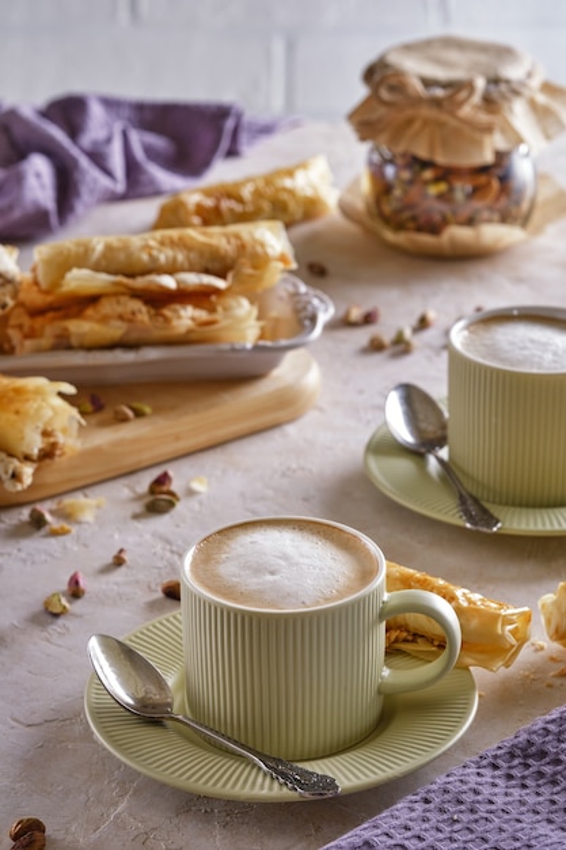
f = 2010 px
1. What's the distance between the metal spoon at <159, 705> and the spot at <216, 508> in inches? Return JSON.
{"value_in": 8.7}
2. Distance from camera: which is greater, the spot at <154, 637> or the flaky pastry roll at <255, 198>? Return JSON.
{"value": "flaky pastry roll at <255, 198>"}
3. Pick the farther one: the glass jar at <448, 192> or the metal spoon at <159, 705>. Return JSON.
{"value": "glass jar"}
